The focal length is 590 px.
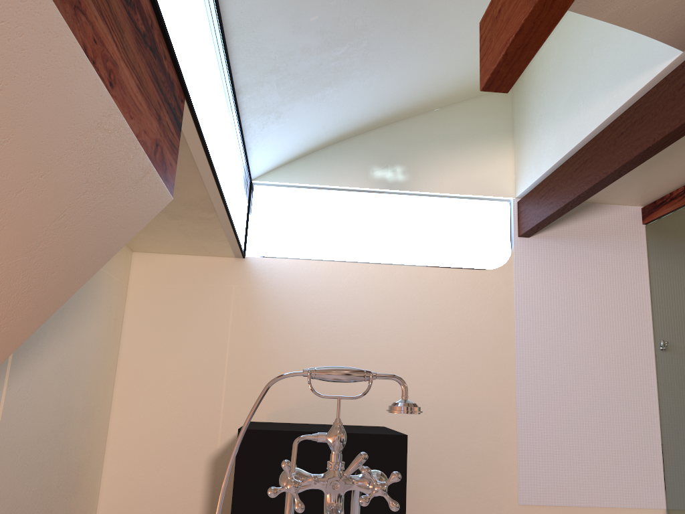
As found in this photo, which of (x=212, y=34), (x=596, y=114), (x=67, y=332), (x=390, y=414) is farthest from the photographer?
(x=390, y=414)

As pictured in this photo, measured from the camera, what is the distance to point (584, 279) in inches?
178

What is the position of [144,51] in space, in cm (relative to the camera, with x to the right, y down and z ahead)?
(-50, -58, 149)

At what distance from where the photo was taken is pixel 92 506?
12.6 ft

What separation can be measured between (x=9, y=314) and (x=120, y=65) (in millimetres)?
728

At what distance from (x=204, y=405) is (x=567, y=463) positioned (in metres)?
2.61

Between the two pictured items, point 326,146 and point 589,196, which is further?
point 326,146

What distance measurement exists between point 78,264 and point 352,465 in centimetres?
102

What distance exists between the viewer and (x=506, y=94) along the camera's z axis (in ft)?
16.0

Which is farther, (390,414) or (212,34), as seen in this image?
(390,414)

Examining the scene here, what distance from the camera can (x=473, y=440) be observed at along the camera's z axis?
4.21 meters

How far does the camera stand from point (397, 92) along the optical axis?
13.8ft

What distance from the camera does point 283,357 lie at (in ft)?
13.8

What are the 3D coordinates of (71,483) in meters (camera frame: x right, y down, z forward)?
(-1.56, 1.17, 3.41)

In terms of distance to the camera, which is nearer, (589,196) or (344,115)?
(589,196)

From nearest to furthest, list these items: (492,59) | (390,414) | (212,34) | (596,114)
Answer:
(492,59), (212,34), (596,114), (390,414)

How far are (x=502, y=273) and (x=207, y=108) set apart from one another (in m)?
2.67

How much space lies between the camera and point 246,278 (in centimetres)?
431

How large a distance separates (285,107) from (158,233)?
112 cm

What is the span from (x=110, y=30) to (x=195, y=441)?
130 inches

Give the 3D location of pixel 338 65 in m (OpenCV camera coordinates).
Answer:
(-0.02, -1.27, 3.51)

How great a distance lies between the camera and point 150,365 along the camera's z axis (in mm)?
4123

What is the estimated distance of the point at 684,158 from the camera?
3.78 metres
